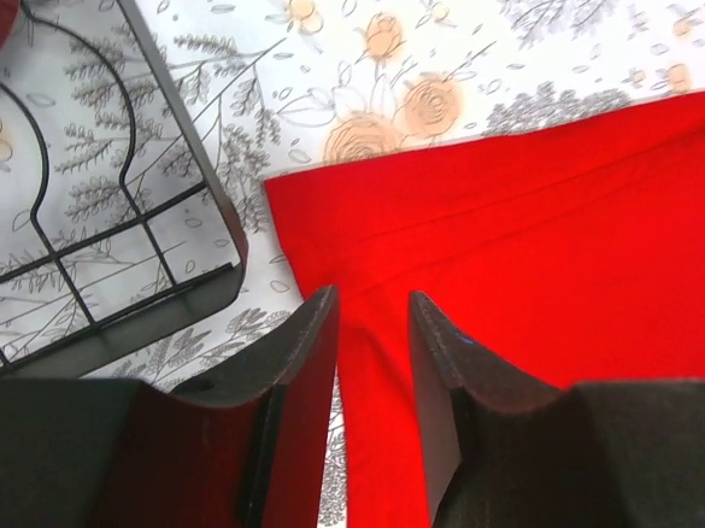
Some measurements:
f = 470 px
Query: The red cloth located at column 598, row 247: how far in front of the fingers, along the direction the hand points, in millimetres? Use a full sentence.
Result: In the gripper's forward direction, the gap from the tips to the red cloth located at column 598, row 247 measures 85 millimetres.
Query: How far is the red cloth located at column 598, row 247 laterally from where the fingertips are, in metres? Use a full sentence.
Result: The left/right displacement of the red cloth located at column 598, row 247 relative to the tool tip is 0.125 metres to the right.
